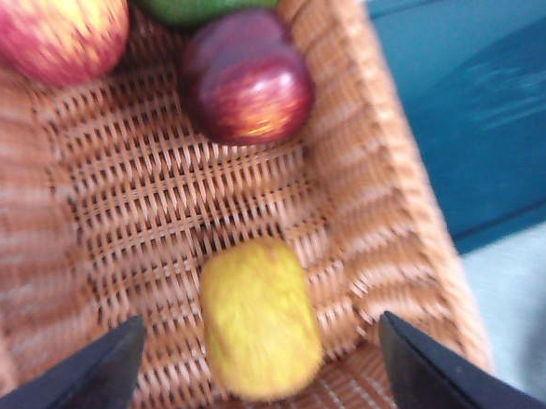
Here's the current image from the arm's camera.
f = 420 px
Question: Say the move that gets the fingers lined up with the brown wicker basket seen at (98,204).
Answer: Slide 8.8 centimetres to the left and 0.2 centimetres up.

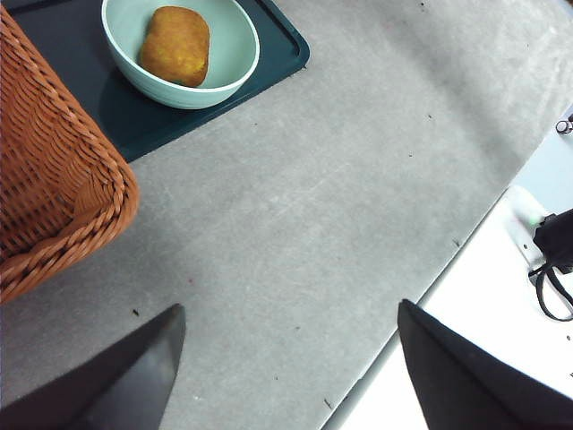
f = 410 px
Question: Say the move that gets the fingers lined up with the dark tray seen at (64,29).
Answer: Slide 19.1 centimetres to the left and 9.8 centimetres up.

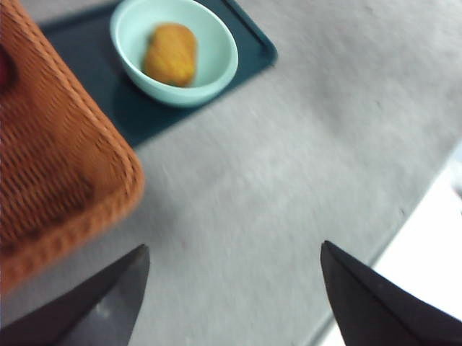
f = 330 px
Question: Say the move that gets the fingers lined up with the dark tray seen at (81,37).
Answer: Slide 16.7 centimetres to the left and 8.4 centimetres up.

